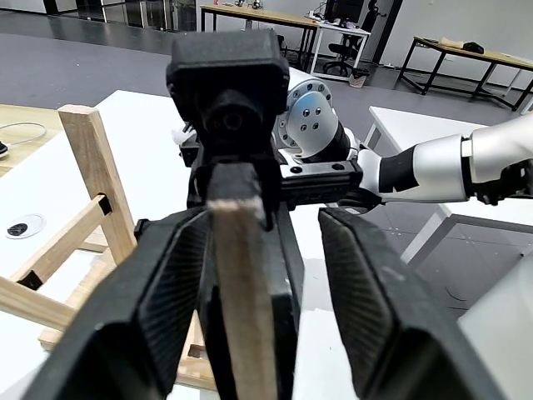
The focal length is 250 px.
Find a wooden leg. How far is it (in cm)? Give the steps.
Location: (82, 121)
Endpoints: (87, 186), (118, 174)
Apparent size = sqrt((118 - 87)^2 + (186 - 174)^2) = 33 px
True size: about 3.8 cm
Distance = focal length * true size / apparent size = 250 * 3.8 / 33 = 28.8 cm
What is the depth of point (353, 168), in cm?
16.3
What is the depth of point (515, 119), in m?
0.237
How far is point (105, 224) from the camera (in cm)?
32.5
